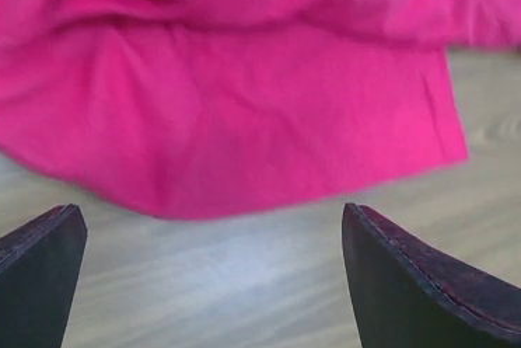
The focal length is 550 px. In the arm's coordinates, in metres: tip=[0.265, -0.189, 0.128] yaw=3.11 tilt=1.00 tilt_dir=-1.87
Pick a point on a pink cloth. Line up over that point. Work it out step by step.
Pink cloth: pixel (272, 76)
Spot straight below the gripper: (128, 203)
Gap right in the image ≈ 0.074 m
Gap up in the image ≈ 0.065 m
Image right, in the arm's axes = (cos(yaw), sin(yaw)) = (cos(3.11), sin(3.11)) = (-1.000, 0.032)
Image up, in the arm's axes = (-sin(yaw), cos(yaw)) = (-0.032, -1.000)
Move = gap right * image right + gap up * image up = 0.074 * (-1.000, 0.032) + 0.065 * (-0.032, -1.000) = (-0.076, -0.063) m
New position = tip + move = (0.265, -0.189) + (-0.076, -0.063) = (0.189, -0.252) m
Distance to move = sqrt((-0.076)^2 + (-0.063)^2) = 0.099 m
Lined up before moving (within 0.02 m)? 0.099 >= 0.02, so no
